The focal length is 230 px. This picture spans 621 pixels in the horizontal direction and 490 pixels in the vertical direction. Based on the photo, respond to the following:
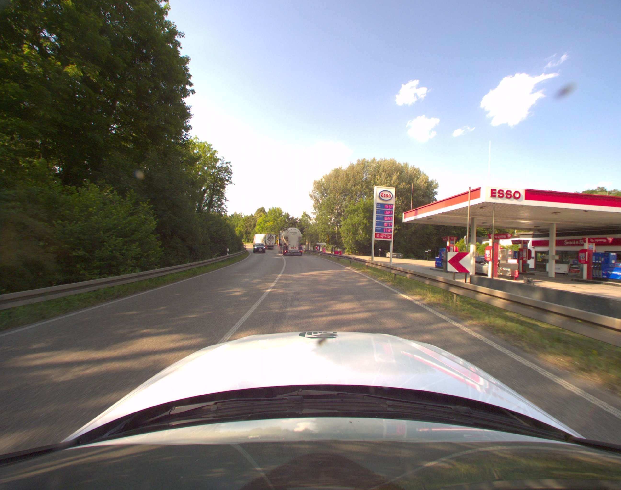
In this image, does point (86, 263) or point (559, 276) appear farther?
point (559, 276)

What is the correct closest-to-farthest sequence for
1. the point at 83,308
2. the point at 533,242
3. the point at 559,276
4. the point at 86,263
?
the point at 83,308
the point at 86,263
the point at 559,276
the point at 533,242

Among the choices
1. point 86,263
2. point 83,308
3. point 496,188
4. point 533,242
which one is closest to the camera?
point 83,308

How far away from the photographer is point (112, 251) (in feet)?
31.1

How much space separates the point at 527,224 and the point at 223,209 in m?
40.9

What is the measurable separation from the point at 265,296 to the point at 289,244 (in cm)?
2423

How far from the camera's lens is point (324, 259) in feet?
79.0

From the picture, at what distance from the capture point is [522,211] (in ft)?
53.6

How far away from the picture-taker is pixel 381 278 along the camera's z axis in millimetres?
10196

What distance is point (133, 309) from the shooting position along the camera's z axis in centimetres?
574

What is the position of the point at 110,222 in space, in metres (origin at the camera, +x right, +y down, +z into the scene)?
(-7.51, -0.75, 8.53)

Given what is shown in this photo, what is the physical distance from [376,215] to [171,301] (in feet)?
54.6

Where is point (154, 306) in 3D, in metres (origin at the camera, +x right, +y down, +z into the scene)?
(-4.09, 1.59, 5.92)

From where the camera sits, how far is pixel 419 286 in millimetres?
8932

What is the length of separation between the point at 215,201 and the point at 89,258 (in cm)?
4059

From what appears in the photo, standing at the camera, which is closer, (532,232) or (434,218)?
(434,218)

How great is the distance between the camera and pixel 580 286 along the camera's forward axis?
1430cm

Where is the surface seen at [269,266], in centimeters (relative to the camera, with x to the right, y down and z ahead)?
(-331, 163, 1701)

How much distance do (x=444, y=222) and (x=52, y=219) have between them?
27.3 metres

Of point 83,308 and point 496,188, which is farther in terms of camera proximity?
point 496,188

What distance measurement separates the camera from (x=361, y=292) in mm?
7289

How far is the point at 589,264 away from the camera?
16.8 m

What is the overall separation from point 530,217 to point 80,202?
89.4ft
